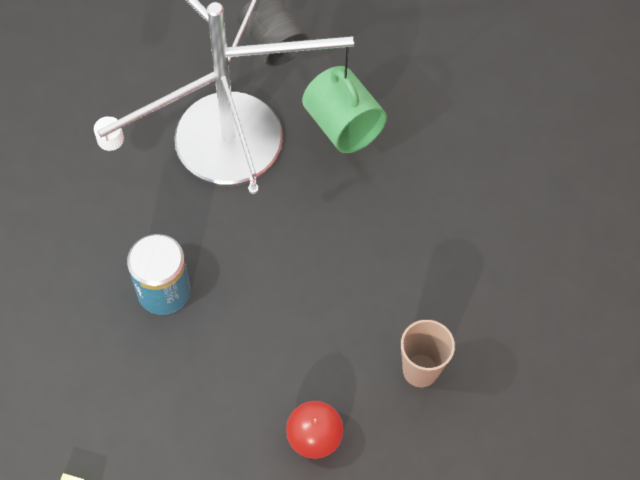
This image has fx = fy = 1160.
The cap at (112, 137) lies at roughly 1.54 m from the camera.
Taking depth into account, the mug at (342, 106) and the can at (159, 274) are 0.34 m apart.
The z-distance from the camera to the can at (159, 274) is 1.51 m.
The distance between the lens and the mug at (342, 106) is 1.59 m.
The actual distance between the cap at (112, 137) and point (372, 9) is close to 0.52 m.
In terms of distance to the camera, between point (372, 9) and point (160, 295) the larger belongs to point (372, 9).
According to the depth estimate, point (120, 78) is 1.77 m from the camera.
